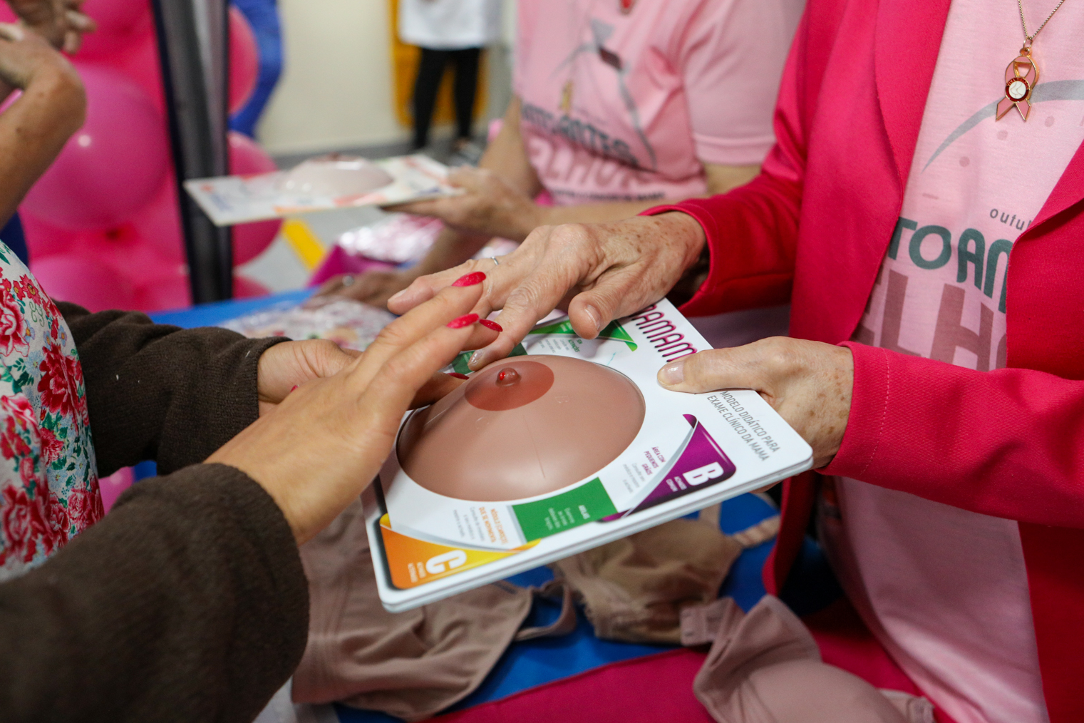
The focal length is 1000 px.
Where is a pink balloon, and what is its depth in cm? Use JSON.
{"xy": [105, 158], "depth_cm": 131.8}
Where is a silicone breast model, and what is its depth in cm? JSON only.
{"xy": [522, 430], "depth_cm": 59.4}
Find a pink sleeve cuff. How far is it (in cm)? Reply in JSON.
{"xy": [864, 412], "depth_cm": 61.6}
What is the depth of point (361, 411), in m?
0.554
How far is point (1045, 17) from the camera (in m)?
0.663
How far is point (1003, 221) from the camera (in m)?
0.668
